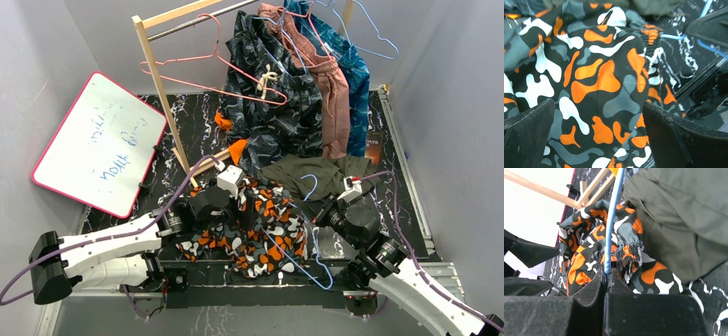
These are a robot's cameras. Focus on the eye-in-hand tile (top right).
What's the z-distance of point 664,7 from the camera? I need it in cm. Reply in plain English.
The distance between the lens and point 664,7 is 32.4cm.
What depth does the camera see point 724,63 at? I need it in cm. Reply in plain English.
The z-distance from the camera to point 724,63 is 43.6cm.
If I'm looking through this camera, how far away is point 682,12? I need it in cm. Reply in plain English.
As far as I can tell, point 682,12 is 40.2cm from the camera.
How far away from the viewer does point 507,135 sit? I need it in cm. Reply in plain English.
The scene depth at point 507,135 is 6.8cm.
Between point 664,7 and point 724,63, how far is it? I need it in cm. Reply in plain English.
Point 664,7 lies at a distance from point 724,63 of about 24.4cm.
